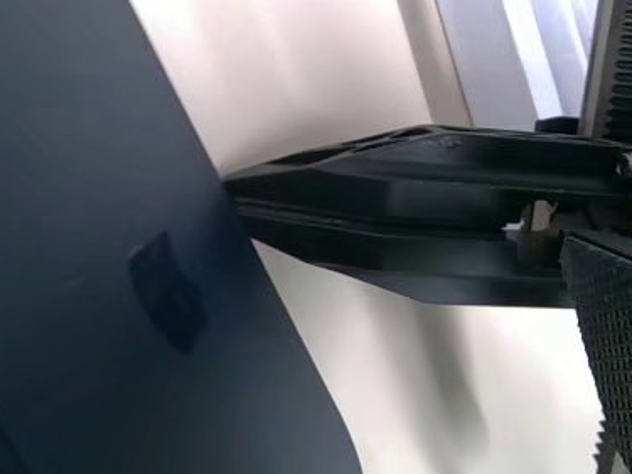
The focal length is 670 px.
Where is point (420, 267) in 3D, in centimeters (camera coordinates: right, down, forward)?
(1.8, 0.5, 11.9)

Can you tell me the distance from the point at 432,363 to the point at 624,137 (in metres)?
0.07

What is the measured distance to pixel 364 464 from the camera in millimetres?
142

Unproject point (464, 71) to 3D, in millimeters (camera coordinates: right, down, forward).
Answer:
(44, -49, 197)

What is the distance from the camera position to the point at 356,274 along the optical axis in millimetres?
117

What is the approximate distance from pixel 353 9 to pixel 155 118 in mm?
80

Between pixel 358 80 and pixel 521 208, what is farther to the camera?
pixel 358 80

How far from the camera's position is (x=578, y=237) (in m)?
0.10

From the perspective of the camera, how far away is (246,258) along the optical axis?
117 mm

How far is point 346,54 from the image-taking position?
15.8 centimetres

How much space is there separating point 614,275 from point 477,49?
4.93 inches

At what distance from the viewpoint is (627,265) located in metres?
0.09

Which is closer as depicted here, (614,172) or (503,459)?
(614,172)

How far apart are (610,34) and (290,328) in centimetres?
8.6

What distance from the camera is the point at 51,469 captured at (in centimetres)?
6.2

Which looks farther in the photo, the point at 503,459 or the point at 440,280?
the point at 503,459

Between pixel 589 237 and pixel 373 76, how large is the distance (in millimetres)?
82

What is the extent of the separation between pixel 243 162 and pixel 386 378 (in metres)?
0.06

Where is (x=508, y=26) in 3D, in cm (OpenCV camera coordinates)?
(5.7, -6.3, 19.8)

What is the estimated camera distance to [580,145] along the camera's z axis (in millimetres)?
118

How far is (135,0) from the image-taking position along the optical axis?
11.1 cm
